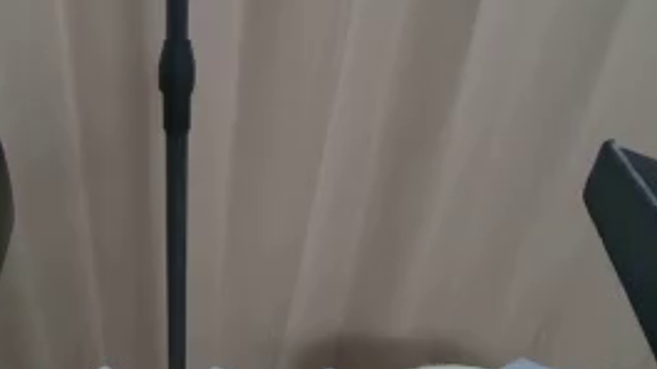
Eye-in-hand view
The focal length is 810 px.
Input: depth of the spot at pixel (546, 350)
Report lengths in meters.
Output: 1.531 m.
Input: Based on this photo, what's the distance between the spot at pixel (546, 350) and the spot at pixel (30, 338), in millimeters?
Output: 924 mm.
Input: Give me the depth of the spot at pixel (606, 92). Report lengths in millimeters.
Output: 1102 mm.
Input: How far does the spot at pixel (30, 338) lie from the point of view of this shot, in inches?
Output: 48.2 in.
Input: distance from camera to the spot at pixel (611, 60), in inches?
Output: 41.9 in.
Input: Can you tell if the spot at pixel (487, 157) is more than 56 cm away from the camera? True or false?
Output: True.
